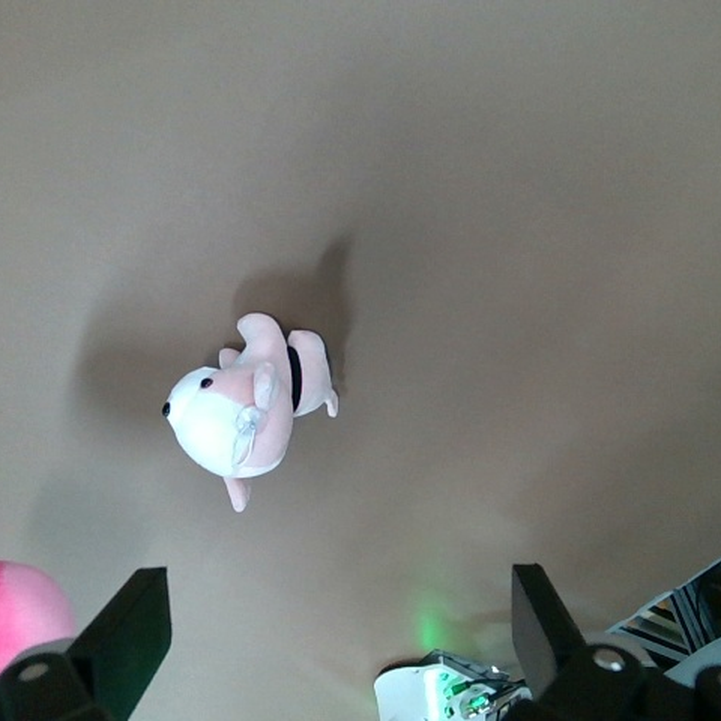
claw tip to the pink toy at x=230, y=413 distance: 35 cm
